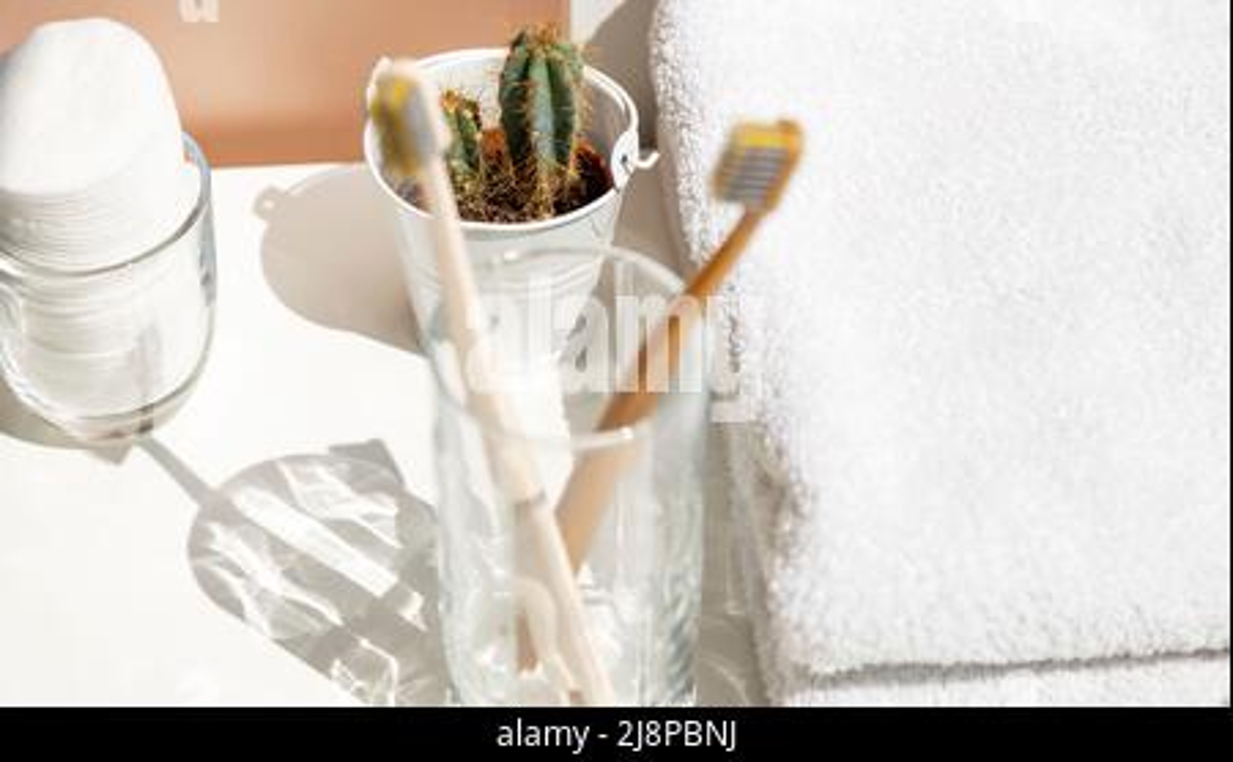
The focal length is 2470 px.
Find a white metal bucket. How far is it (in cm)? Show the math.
Location: (527, 234)
Edge pixels: (404, 256), (637, 108)
Size in pixels = sqrt((637 - 404)^2 + (256 - 108)^2) = 276 px
Real size ≈ 8.0 cm
Depth = focal length * real size / size in pixels = 2470 * 8.0 / 276 = 71.6 cm
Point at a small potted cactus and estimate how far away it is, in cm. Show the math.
Location: (521, 154)
Edge pixels: (409, 280), (598, 72)
Size in pixels = sqrt((598 - 409)^2 + (280 - 72)^2) = 281 px
Real size ≈ 8.1 cm
Depth = focal length * real size / size in pixels = 2470 * 8.1 / 281 = 71.2 cm
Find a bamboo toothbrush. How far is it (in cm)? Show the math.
Location: (469, 324)
Edge pixels: (393, 67), (590, 703)
Size in pixels = sqrt((590 - 393)^2 + (703 - 67)^2) = 666 px
Real size ≈ 15.7 cm
Depth = focal length * real size / size in pixels = 2470 * 15.7 / 666 = 58.2 cm
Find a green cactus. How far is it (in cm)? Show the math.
Location: (543, 116)
Edge pixels: (541, 28), (546, 215)
Size in pixels = sqrt((546 - 541)^2 + (215 - 28)^2) = 187 px
Real size ≈ 5.3 cm
Depth = focal length * real size / size in pixels = 2470 * 5.3 / 187 = 70.0 cm
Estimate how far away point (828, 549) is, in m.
0.599
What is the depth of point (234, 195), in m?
0.787
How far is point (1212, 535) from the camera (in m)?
0.594
